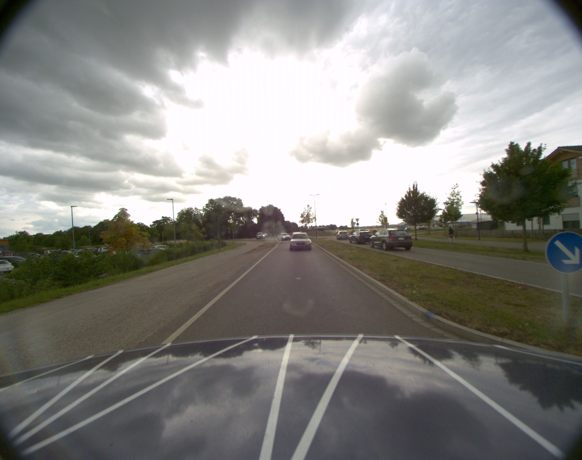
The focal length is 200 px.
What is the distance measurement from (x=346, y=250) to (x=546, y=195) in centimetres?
1135

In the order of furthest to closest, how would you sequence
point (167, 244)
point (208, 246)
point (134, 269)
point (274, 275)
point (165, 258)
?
1. point (167, 244)
2. point (208, 246)
3. point (165, 258)
4. point (134, 269)
5. point (274, 275)

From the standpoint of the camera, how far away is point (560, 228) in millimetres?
22179

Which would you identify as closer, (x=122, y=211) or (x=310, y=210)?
(x=122, y=211)

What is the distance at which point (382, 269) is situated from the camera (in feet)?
25.9

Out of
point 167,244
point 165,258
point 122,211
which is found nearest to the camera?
point 122,211

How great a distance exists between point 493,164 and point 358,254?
11.5 metres

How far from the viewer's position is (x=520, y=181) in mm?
12878

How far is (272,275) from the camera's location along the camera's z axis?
799 centimetres

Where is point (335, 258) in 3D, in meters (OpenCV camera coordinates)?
(2.39, 1.43, 11.32)

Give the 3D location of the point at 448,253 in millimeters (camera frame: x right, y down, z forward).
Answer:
(9608, 1286, 12590)

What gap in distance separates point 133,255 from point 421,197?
28329mm

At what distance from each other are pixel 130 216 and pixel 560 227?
139 feet

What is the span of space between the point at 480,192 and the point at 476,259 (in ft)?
21.7

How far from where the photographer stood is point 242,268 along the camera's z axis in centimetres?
1005

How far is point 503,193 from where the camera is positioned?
1255cm

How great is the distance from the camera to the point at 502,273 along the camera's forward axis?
7.01 meters

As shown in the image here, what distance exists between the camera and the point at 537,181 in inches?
461

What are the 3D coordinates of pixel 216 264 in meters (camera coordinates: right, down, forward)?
(-4.58, 1.93, 12.32)

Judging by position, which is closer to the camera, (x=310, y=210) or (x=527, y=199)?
(x=527, y=199)

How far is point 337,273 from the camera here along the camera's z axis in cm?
779

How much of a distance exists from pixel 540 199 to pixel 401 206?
13029 millimetres

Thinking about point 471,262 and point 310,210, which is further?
point 310,210
